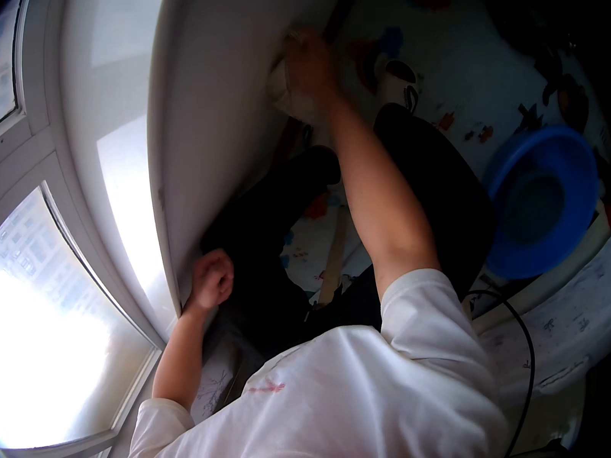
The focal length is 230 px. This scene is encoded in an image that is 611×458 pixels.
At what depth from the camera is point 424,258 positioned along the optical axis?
225mm

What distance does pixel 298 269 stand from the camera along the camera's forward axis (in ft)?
3.669

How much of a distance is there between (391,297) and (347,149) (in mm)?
172

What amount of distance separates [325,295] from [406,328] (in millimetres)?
417

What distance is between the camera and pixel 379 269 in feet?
0.857

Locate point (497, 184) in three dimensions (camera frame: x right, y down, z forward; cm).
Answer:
(48.9, -11.4, 43.4)

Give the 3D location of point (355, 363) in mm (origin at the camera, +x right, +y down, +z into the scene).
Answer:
(48, 123, 187)

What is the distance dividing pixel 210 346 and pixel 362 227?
1168 millimetres

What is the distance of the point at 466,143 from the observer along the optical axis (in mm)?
547

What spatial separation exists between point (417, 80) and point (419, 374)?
657 mm

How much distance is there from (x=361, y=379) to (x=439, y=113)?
0.666m

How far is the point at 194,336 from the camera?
1.065ft

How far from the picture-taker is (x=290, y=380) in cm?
20.1

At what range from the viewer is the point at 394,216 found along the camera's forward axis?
0.805ft

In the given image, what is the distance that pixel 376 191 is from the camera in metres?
0.254

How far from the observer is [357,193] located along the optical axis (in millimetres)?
274

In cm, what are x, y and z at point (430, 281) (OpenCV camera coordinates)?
(12.0, 4.9, 19.7)
